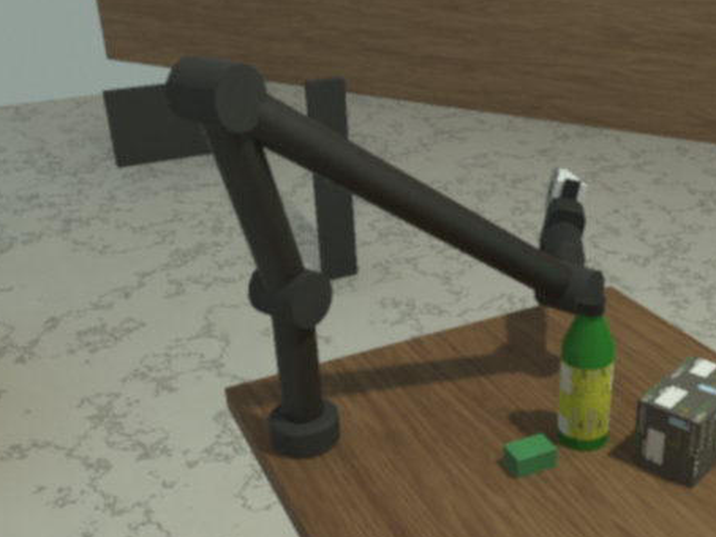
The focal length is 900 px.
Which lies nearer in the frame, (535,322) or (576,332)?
(576,332)

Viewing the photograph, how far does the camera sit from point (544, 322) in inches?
46.36

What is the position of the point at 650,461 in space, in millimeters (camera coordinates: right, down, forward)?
(293, 194, 876)

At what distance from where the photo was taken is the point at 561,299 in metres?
0.989

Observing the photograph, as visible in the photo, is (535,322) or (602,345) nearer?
(602,345)

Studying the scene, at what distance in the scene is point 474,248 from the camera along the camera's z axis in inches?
36.08

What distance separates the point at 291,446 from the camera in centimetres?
93.7

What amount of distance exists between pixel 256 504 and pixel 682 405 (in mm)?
1186

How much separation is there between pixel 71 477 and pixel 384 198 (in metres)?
1.396

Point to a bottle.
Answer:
(585, 376)

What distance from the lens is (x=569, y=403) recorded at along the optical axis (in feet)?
2.962

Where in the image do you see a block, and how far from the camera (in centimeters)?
[530,455], 88.2 centimeters

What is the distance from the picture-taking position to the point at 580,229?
1.127 metres

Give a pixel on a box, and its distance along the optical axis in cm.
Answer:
(689,420), 82.5 cm

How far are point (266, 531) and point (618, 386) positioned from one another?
97.0cm

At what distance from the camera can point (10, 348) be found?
8.336ft

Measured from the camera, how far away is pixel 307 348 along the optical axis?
909mm

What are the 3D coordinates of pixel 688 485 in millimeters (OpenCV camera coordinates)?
(323, 213, 851)

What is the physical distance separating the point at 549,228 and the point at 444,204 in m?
0.288
